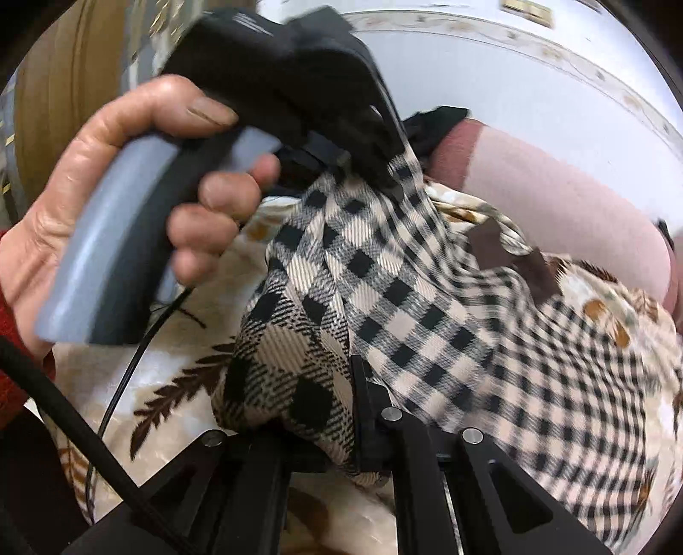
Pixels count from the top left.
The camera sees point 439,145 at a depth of 50.3 cm.
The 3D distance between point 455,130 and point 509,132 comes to 25.0 cm.
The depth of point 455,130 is 48.4 cm.
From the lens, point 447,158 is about 49.2 cm away.
